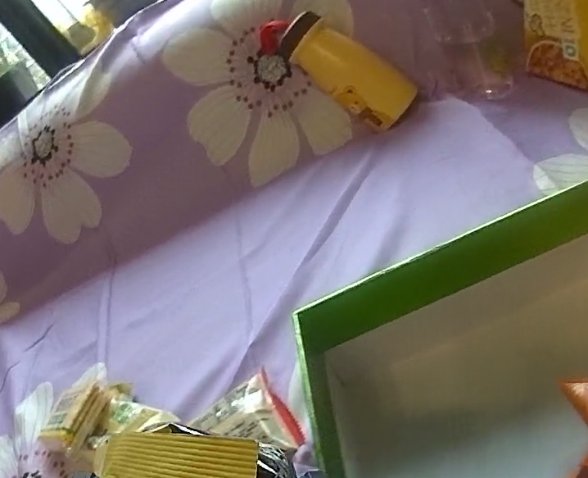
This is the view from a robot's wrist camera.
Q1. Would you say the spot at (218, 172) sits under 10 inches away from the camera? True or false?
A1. false

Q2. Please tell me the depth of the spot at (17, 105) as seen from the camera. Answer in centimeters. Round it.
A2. roughly 121 centimeters

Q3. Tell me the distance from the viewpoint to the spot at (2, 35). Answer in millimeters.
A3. roughly 1099 millimeters

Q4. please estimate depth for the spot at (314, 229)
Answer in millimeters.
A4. roughly 433 millimeters

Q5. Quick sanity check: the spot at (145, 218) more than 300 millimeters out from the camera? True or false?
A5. true

